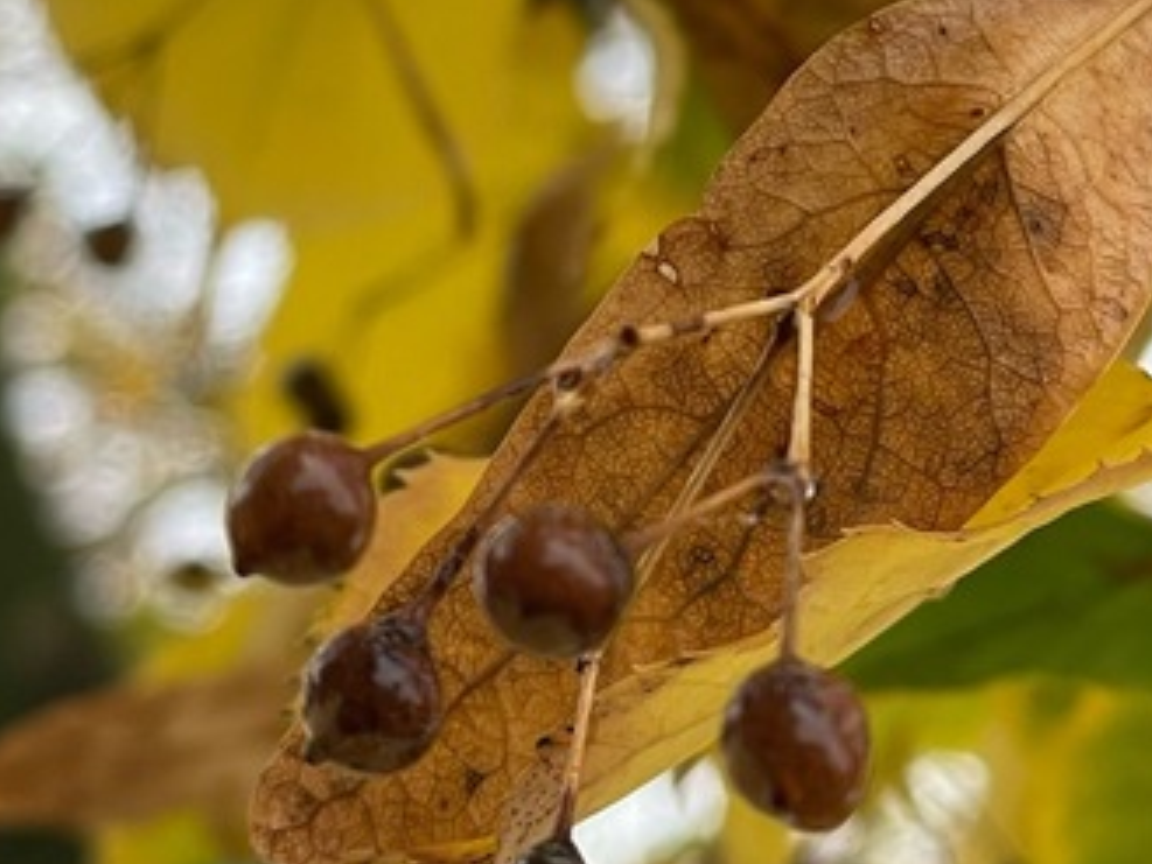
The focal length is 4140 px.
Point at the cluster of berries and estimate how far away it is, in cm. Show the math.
Position in the image: (523, 613)
Endpoints: (229, 529), (859, 788)
Span in the image = sqrt((859 - 229)^2 + (788 - 529)^2) = 681 px
Real span: about 3.2 cm
Distance from the camera = focal length * real span / span in the image = 4140 * 3.2 / 681 = 19.5 cm
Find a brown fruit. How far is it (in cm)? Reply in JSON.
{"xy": [796, 743], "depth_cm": 18.6}
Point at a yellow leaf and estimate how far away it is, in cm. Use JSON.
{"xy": [849, 606], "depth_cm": 20.9}
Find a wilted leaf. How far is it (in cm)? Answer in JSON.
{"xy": [887, 358], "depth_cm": 21.4}
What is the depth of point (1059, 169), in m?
0.219
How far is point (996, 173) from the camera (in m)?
0.218
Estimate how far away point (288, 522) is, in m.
0.201
